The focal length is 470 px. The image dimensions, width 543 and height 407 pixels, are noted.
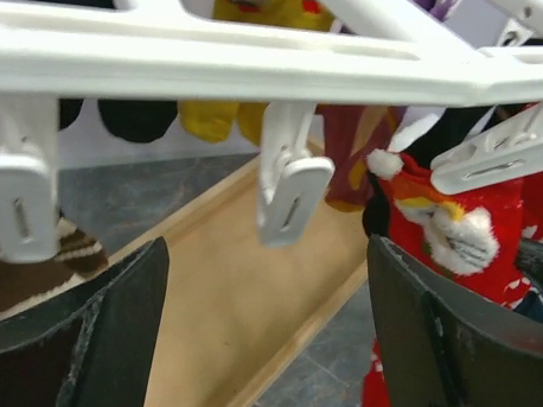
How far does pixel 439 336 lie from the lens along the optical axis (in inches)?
3.62

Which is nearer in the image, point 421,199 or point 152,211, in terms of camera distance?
point 421,199

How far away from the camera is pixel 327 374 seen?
57.6cm

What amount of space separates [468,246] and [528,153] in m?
0.056

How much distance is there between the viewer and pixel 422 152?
9.22 inches

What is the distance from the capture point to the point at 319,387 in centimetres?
56.4

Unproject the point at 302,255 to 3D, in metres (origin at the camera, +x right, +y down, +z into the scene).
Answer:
(0.045, 0.075, 0.672)

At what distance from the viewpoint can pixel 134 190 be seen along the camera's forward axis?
69.7 cm

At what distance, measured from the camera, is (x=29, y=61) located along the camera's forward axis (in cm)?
8.0

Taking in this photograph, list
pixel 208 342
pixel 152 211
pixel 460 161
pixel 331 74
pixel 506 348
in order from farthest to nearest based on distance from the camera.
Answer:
pixel 152 211
pixel 208 342
pixel 460 161
pixel 331 74
pixel 506 348

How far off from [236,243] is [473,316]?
583 mm

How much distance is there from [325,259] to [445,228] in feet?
1.519

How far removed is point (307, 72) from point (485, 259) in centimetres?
15.6

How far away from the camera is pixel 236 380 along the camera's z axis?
545 millimetres

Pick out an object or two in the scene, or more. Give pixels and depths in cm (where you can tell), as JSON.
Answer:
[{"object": "hanger", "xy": [242, 52]}, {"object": "red sock", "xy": [444, 236], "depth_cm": 22.4}]

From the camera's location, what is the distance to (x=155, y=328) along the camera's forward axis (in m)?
0.132

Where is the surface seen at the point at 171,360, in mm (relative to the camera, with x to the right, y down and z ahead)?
(-118, 183, 547)

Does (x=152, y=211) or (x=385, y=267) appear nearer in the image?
(x=385, y=267)
